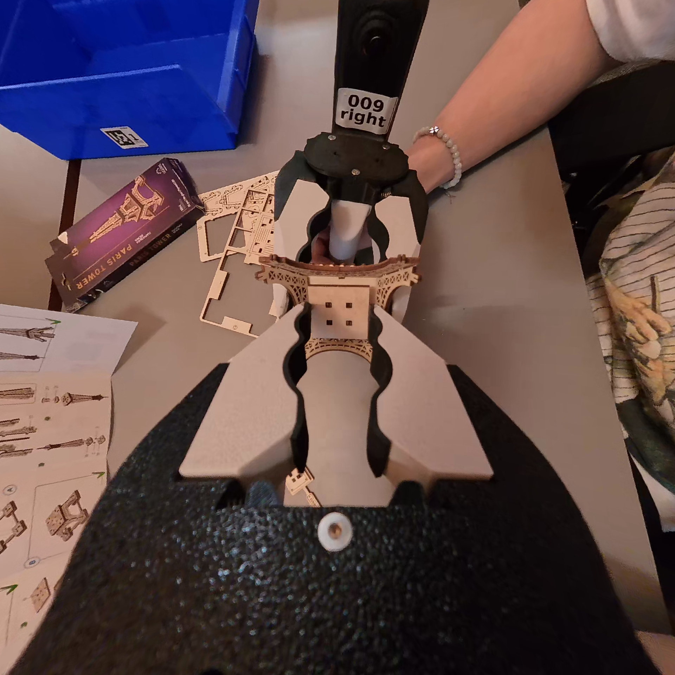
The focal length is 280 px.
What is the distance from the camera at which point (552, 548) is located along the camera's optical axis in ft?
0.169

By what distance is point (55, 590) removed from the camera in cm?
26.0

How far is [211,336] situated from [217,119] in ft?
0.785

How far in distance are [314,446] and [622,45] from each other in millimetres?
428

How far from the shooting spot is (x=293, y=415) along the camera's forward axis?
77 mm

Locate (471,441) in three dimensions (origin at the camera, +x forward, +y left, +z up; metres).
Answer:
(0.070, -0.033, -0.026)

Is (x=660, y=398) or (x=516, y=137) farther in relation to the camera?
(x=516, y=137)

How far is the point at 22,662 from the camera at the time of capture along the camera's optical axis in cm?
4.0

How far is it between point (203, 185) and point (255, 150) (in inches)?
3.07

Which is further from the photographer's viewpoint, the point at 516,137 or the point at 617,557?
the point at 516,137

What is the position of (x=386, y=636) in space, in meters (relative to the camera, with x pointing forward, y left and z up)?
(0.039, -0.007, -0.041)

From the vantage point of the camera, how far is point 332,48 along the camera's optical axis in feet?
1.189

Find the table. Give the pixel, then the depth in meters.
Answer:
(493, 328), 0.270 meters

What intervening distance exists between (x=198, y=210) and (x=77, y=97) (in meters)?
0.148

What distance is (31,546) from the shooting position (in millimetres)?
255

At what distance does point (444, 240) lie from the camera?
11.55 inches

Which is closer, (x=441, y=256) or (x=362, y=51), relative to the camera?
(x=362, y=51)

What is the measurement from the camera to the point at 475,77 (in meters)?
0.263
